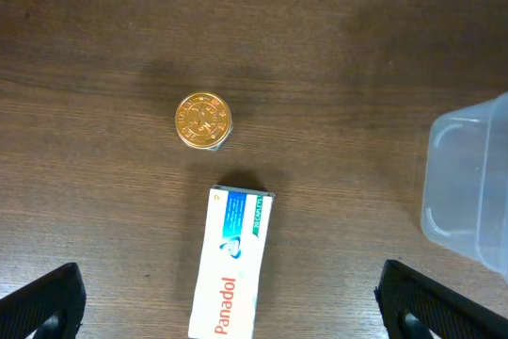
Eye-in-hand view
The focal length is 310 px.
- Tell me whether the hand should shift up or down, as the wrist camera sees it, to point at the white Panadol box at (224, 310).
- down
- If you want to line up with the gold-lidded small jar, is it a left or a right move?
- left
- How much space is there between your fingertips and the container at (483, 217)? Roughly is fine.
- about 193 mm
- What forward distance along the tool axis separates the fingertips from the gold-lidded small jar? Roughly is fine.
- about 137 mm
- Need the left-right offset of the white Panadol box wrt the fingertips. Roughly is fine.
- left by 7 mm
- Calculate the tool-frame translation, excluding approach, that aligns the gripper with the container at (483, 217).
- right by 163 mm / down by 42 mm
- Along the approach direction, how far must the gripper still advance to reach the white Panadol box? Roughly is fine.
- about 90 mm
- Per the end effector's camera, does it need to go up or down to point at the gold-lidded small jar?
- up
